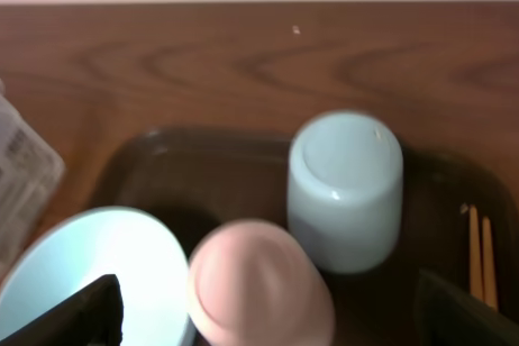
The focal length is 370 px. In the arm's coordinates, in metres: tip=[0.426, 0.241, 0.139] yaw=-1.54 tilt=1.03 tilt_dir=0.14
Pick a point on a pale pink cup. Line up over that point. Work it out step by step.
Pale pink cup: pixel (258, 296)
Where the gripper would land: (298, 343)
Error right in the picture: about -0.015 m
Error up in the picture: about 0.018 m
Picture right, in the arm's axes = (cos(yaw), sin(yaw)) = (cos(-1.54), sin(-1.54)) = (0.031, -1.000)
Picture up, in the arm's axes = (-sin(yaw), cos(yaw)) = (1.000, 0.031)
Move = error right * picture right + error up * picture up = -0.015 * (0.031, -1.000) + 0.018 * (1.000, 0.031) = (0.018, 0.016) m
New position = tip + move = (0.426, 0.241) + (0.018, 0.016) = (0.444, 0.257) m
Distance to move = sqrt(0.018^2 + 0.016^2) = 0.024 m
Already lined up (within 0.02 m)? 0.024 >= 0.02, so no
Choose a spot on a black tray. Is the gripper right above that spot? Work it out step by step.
Black tray: pixel (201, 176)
Where the gripper would land: (298, 343)
Error right in the picture: about -0.082 m
Error up in the picture: about 0.135 m
Picture right, in the arm's axes = (cos(yaw), sin(yaw)) = (cos(-1.54), sin(-1.54)) = (0.031, -1.000)
Picture up, in the arm's axes = (-sin(yaw), cos(yaw)) = (1.000, 0.031)
Move = error right * picture right + error up * picture up = -0.082 * (0.031, -1.000) + 0.135 * (1.000, 0.031) = (0.132, 0.086) m
New position = tip + move = (0.426, 0.241) + (0.132, 0.086) = (0.558, 0.327) m
Distance to move = sqrt(0.132^2 + 0.086^2) = 0.158 m
Lined up (within 0.02 m)? 0.158 >= 0.02, so no
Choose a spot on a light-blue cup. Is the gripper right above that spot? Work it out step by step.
Light-blue cup: pixel (346, 152)
Where the gripper would land: (298, 343)
Error right in the picture: about 0.028 m
Error up in the picture: about 0.087 m
Picture right, in the arm's axes = (cos(yaw), sin(yaw)) = (cos(-1.54), sin(-1.54)) = (0.031, -1.000)
Picture up, in the arm's axes = (-sin(yaw), cos(yaw)) = (1.000, 0.031)
Move = error right * picture right + error up * picture up = 0.028 * (0.031, -1.000) + 0.087 * (1.000, 0.031) = (0.088, -0.025) m
New position = tip + move = (0.426, 0.241) + (0.088, -0.025) = (0.514, 0.216) m
Distance to move = sqrt(0.088^2 + (-0.025)^2) = 0.091 m
Lined up (within 0.02 m)? 0.091 >= 0.02, so no
